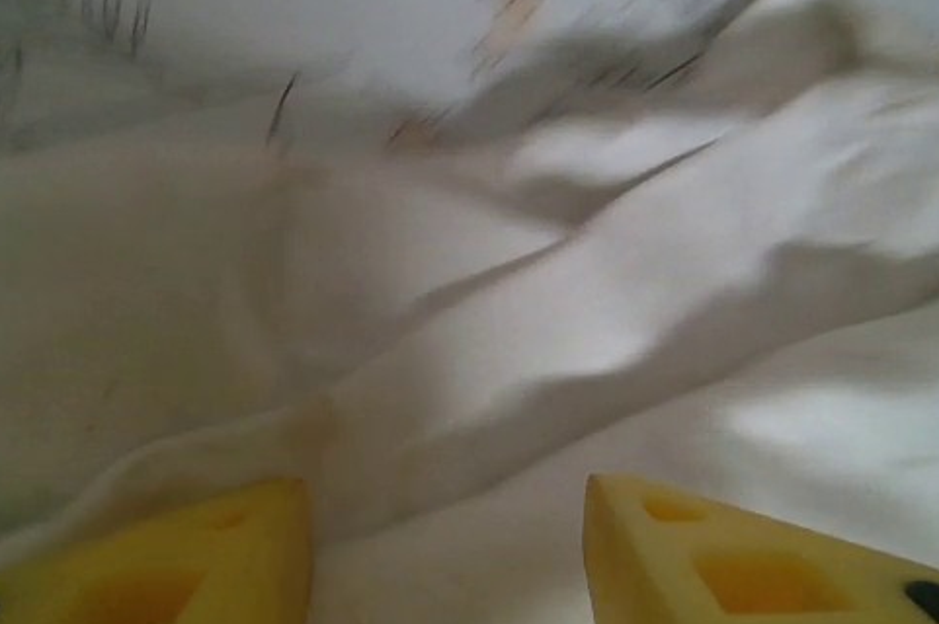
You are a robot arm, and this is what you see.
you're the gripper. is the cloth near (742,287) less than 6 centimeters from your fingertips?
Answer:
no
